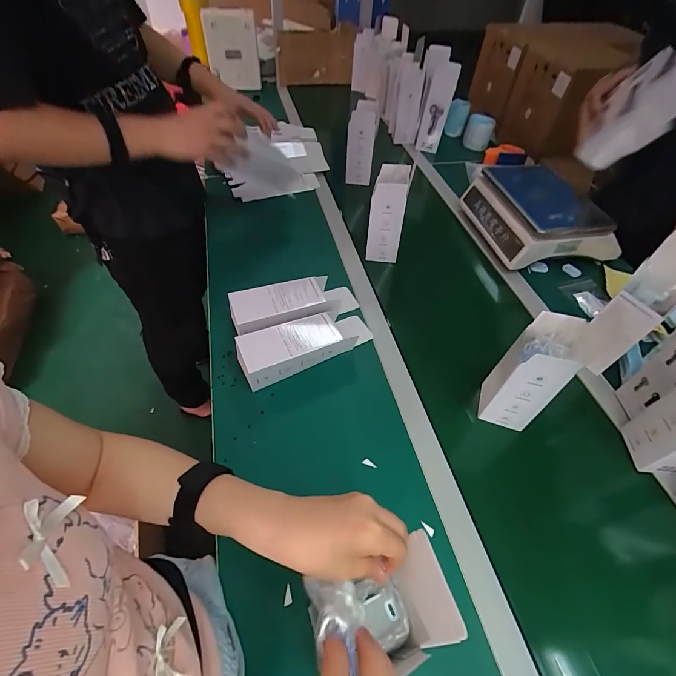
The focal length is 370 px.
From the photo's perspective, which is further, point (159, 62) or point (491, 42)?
point (491, 42)

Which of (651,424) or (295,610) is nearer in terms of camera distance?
(295,610)

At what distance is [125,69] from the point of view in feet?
2.159

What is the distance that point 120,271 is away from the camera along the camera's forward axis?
32.05 inches

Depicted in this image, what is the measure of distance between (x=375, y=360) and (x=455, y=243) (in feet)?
1.701

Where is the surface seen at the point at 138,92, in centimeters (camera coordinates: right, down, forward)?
(-37.9, -46.6, 69.6)

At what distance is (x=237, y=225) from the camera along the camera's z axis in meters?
0.938

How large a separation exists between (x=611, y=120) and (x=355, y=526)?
960mm

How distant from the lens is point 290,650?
41.8 centimetres

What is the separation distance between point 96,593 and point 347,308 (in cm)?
59.8

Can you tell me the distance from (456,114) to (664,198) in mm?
625

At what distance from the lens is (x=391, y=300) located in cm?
101.7

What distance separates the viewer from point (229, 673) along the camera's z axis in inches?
13.55

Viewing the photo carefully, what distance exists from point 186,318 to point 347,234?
1.511ft

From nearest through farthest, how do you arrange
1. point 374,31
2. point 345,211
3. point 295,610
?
point 295,610 < point 345,211 < point 374,31

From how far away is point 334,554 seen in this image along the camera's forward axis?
0.274 m

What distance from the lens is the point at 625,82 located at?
0.747 metres

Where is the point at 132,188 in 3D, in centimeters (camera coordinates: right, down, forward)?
(-40.6, -29.5, 72.5)

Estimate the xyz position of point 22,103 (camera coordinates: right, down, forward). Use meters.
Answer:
(-0.424, -0.316, 0.494)

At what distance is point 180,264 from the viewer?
844 millimetres

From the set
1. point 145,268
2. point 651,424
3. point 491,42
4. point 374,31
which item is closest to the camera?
point 651,424

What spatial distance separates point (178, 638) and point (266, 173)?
2.949 ft

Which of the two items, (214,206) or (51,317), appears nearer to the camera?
(214,206)
